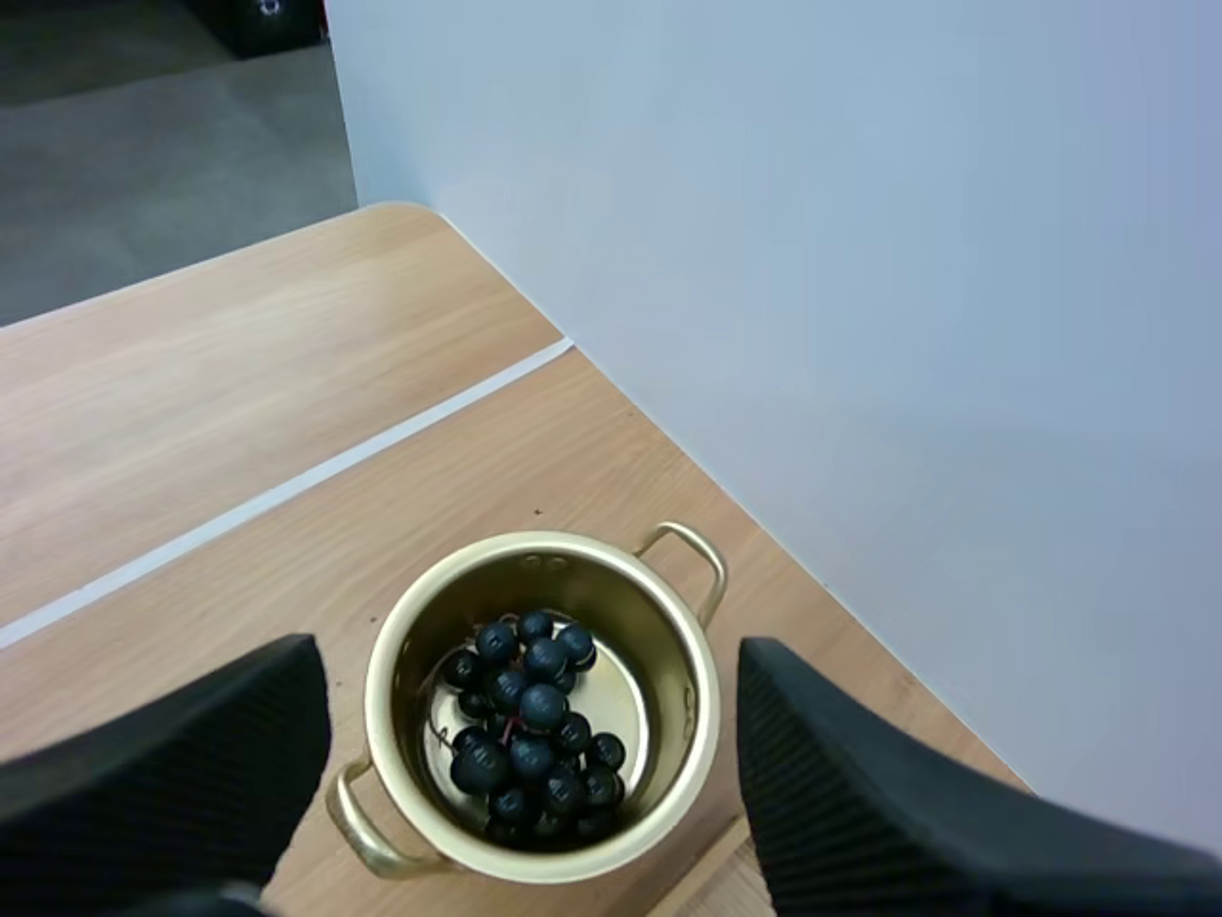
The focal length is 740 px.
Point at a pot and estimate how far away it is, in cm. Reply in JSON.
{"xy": [652, 686], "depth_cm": 40.4}
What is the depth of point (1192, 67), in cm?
22.2
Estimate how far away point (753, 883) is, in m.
0.368
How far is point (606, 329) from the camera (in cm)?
53.4
